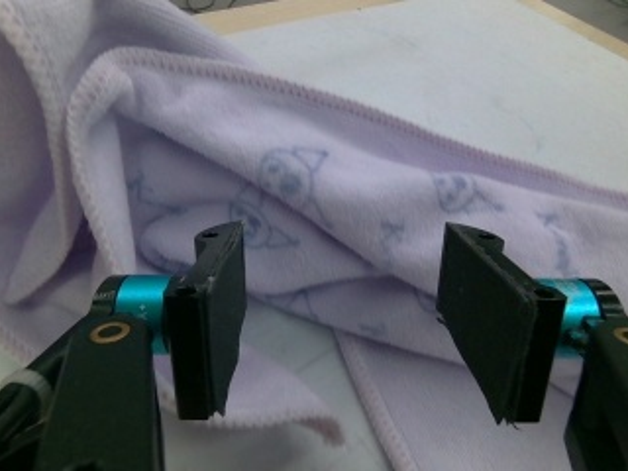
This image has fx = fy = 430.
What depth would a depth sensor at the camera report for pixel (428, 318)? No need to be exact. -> 166 mm
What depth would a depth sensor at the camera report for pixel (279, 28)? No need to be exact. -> 331 mm
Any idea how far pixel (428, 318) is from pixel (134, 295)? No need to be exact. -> 118 mm
